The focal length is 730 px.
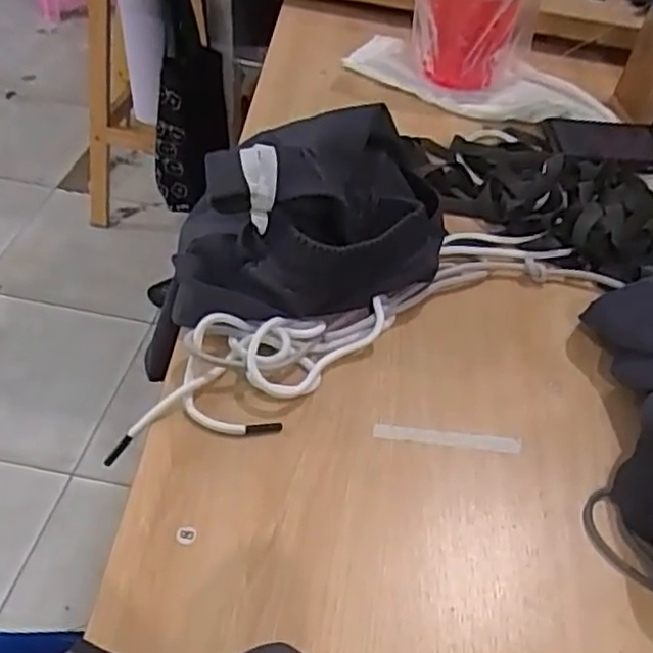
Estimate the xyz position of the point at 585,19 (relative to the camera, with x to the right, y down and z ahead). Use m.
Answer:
(0.304, -0.356, 0.871)

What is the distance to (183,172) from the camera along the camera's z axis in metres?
1.27

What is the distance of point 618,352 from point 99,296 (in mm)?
1363

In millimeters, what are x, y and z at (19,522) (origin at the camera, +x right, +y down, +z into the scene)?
(-522, 338, 1246)

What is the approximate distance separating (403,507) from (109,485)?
38.35 inches

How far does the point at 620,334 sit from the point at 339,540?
0.25 meters

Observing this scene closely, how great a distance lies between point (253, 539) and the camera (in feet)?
1.35

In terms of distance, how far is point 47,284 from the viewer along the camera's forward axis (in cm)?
169.9

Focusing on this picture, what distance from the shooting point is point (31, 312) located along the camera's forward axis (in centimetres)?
157.1

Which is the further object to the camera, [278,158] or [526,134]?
[526,134]

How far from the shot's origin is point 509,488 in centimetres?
45.1

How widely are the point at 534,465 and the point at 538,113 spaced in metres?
0.45

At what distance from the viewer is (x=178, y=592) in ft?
1.27

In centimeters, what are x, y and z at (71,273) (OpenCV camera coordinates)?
(-58.8, -11.8, 172.9)

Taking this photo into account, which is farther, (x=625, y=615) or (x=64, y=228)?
(x=64, y=228)

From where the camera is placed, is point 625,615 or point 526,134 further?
point 526,134

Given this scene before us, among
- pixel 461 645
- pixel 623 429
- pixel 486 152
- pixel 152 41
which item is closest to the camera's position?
pixel 461 645

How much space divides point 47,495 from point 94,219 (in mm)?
801

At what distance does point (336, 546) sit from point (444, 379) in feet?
0.51

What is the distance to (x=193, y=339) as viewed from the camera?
502 millimetres

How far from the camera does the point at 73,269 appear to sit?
1.74 m

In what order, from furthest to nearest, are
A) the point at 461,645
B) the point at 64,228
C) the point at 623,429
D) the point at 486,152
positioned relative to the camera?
the point at 64,228, the point at 486,152, the point at 623,429, the point at 461,645

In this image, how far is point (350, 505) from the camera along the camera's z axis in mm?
437
